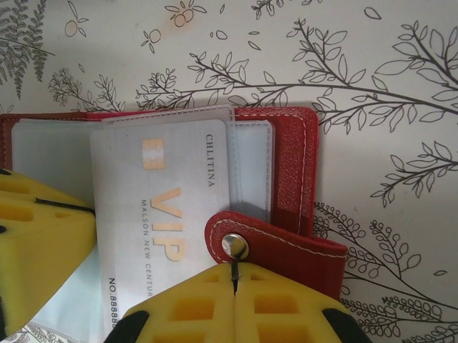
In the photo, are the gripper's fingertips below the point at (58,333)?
No.
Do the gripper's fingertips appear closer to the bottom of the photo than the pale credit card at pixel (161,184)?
Yes.
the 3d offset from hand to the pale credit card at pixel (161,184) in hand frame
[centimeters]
The move is 2.6 centimeters left, 2.6 centimeters up and 1.8 centimeters forward.
